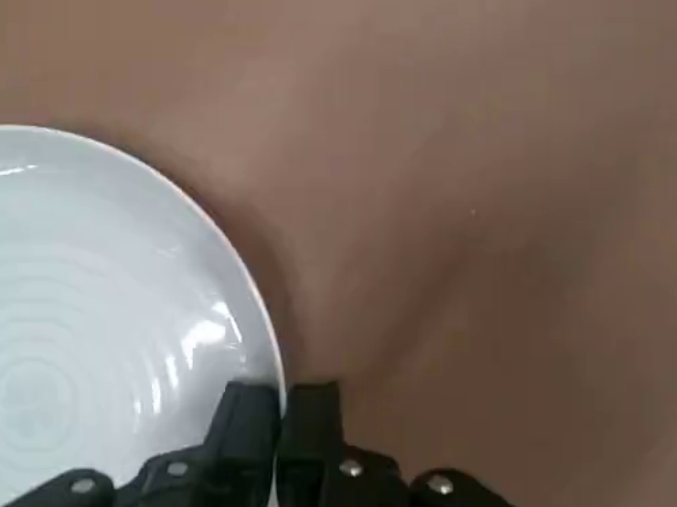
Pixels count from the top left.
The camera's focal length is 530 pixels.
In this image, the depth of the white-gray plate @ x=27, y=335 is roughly one hundred sixty-one millimetres.
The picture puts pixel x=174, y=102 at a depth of one hundred fifty-nine millimetres.
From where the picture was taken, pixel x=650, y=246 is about one hundred sixty millimetres away.
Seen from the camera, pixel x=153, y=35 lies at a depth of one hundred fifty-eight millimetres.
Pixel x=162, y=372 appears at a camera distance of one hundred sixty-one millimetres.
